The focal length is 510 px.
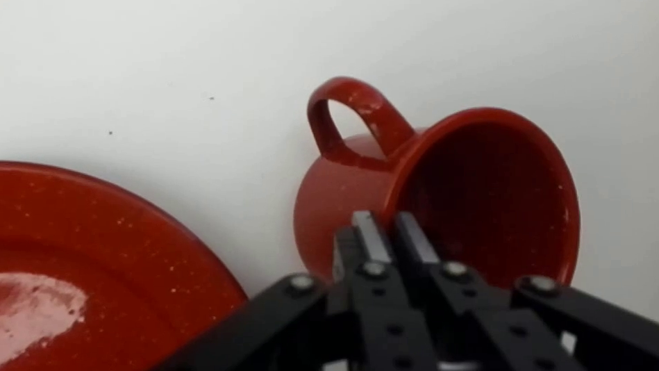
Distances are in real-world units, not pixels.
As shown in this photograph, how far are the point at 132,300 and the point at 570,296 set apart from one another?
187 mm

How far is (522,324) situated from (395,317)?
0.03m

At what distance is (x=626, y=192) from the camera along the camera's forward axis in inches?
11.46

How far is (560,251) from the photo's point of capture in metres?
0.20

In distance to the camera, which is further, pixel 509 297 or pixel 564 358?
pixel 509 297

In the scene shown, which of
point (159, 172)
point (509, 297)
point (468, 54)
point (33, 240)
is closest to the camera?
point (509, 297)

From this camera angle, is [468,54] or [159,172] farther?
[468,54]

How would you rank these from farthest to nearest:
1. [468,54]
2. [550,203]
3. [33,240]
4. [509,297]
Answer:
[468,54] → [33,240] → [550,203] → [509,297]

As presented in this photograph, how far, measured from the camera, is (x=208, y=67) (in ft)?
0.82

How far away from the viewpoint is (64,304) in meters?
0.23

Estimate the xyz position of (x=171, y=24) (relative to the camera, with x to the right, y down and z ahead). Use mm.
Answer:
(-78, -79, 247)

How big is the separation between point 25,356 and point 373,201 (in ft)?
0.60

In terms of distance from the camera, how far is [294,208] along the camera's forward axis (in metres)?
0.25

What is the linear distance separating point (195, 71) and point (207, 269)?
0.323 ft

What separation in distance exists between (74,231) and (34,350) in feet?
0.20

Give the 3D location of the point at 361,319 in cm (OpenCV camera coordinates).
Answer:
(0.6, 2.7, 10.3)

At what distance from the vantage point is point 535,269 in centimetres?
20.4

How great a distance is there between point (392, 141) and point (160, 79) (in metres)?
0.13

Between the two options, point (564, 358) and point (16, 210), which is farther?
point (16, 210)

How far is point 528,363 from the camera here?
0.09 meters

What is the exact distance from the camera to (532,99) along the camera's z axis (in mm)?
282

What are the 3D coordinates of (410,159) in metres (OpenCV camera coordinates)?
(0.026, -0.008, 0.169)

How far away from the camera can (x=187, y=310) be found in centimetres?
22.9
